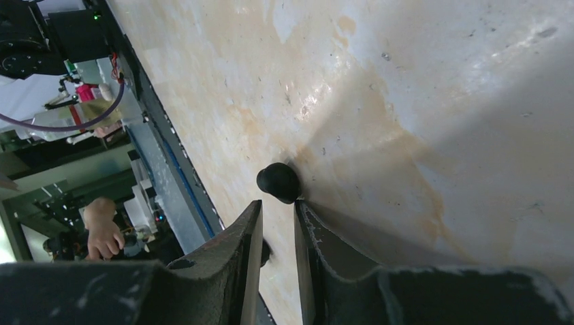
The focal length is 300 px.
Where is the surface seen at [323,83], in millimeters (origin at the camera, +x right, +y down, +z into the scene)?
(12, -27, 102)

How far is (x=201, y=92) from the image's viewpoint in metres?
0.212

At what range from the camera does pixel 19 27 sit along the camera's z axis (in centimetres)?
33.5

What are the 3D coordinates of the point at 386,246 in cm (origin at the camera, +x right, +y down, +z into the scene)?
(3.6, 3.1, 10.7)

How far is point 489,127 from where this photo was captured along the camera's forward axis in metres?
0.064

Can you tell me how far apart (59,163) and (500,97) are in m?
5.160

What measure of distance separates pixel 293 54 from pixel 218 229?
26.6 centimetres

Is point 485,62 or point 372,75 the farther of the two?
point 372,75

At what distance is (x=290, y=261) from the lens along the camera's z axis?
194 millimetres

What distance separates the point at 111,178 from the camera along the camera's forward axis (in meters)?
4.597

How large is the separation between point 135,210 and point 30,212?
146.09 inches

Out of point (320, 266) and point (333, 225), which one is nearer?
point (320, 266)

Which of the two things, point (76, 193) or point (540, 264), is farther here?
point (76, 193)

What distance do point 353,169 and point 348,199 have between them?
0.60 inches

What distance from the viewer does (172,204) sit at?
0.581 metres

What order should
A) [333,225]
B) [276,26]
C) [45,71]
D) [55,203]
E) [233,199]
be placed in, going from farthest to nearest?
1. [55,203]
2. [45,71]
3. [233,199]
4. [333,225]
5. [276,26]

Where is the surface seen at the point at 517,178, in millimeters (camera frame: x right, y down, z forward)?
(50, 3, 63)

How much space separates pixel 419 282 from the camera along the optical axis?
33 millimetres

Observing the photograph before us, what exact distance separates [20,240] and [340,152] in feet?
14.753

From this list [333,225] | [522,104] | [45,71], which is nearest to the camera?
[522,104]

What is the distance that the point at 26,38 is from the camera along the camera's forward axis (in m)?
0.336

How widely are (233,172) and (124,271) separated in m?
0.188

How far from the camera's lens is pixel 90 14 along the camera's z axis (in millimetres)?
387
